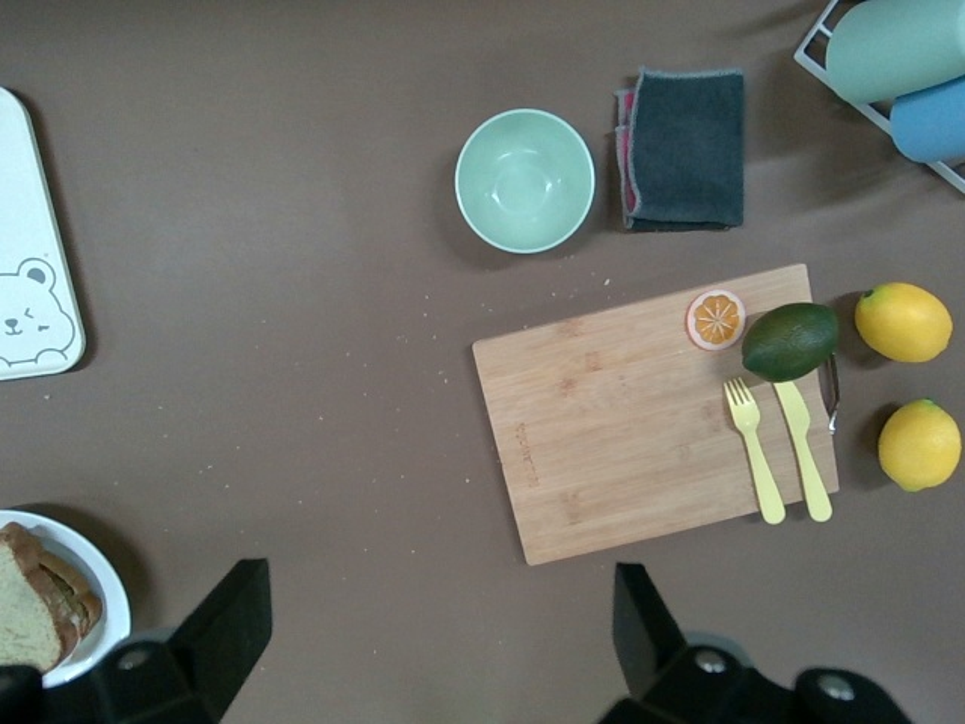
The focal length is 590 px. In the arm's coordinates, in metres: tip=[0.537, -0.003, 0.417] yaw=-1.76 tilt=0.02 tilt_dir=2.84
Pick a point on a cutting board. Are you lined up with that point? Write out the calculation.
Cutting board: at (621, 445)
Where the gripper would land: (472, 367)
Error right in the picture ≈ 0.147 m
Error up in the picture ≈ -0.079 m
Picture right, in the arm's axes = (cos(yaw), sin(yaw)) = (cos(-1.76), sin(-1.76)) = (-0.188, -0.982)
Picture up, in the arm's axes = (-sin(yaw), cos(yaw)) = (0.982, -0.188)
Move = error right × picture right + error up × picture up = 0.147 × (-0.188, -0.982) + (-0.079) × (0.982, -0.188) = (-0.105, -0.130) m
Goal = tip + move = (0.537, -0.003) + (-0.105, -0.130) = (0.432, -0.133) m
Length of the move = √((-0.105)² + (-0.130)²) = 0.167 m
Lined up (within 0.02 m)? 0.167 ≥ 0.02, so no
